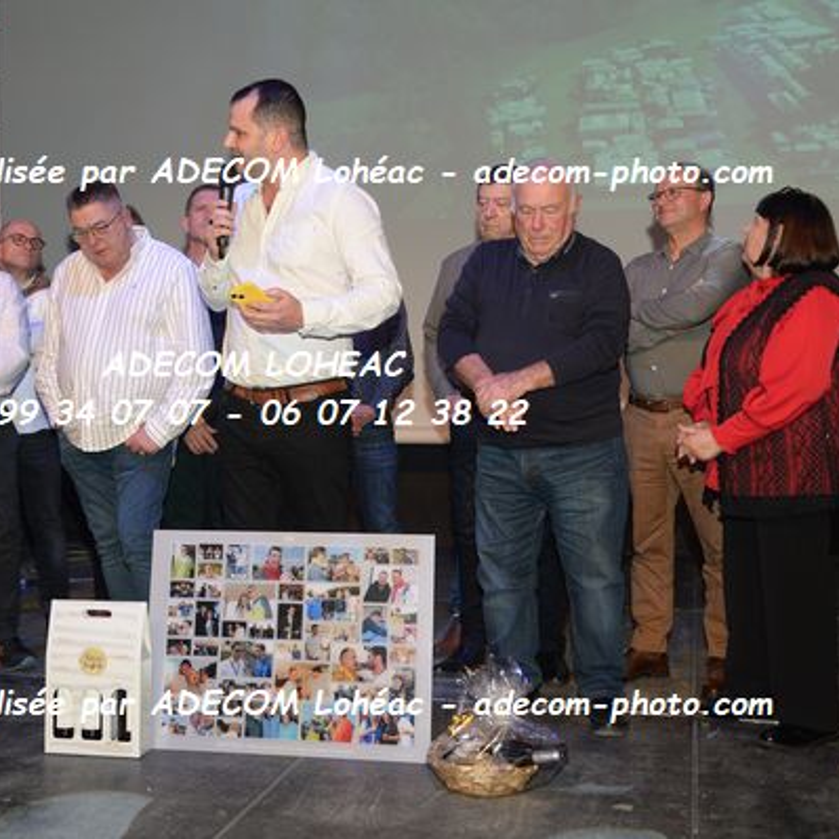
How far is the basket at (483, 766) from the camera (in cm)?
332.0
